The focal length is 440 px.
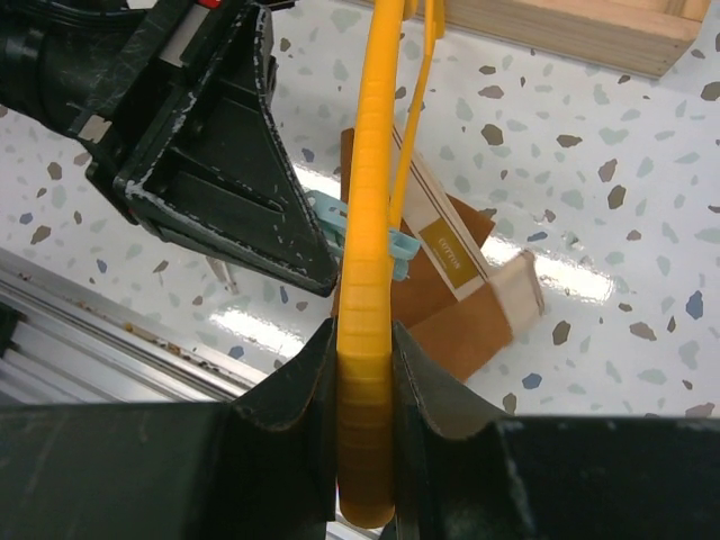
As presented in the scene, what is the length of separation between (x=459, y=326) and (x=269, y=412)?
0.279 metres

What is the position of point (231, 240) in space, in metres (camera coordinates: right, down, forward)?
(-0.053, -0.014, 0.170)

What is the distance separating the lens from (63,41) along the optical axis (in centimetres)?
16.7

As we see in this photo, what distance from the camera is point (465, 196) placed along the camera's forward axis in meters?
0.379

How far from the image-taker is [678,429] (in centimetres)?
3.3

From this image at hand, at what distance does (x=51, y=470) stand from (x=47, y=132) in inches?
21.77

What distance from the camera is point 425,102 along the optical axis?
1.283 feet

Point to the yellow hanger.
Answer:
(377, 169)

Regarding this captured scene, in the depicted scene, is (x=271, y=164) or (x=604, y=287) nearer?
(x=271, y=164)

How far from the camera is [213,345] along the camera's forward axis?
0.409 metres

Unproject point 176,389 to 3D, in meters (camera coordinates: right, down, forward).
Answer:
(-0.180, 0.106, 0.411)

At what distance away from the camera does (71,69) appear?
6.58 inches

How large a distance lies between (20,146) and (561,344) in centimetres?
56.7

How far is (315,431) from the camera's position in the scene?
0.199 feet

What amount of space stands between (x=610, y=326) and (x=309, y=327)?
0.250 m

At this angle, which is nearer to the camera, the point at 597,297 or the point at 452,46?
the point at 597,297

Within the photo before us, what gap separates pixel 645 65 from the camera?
0.348 meters

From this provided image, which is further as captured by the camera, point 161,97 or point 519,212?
point 519,212
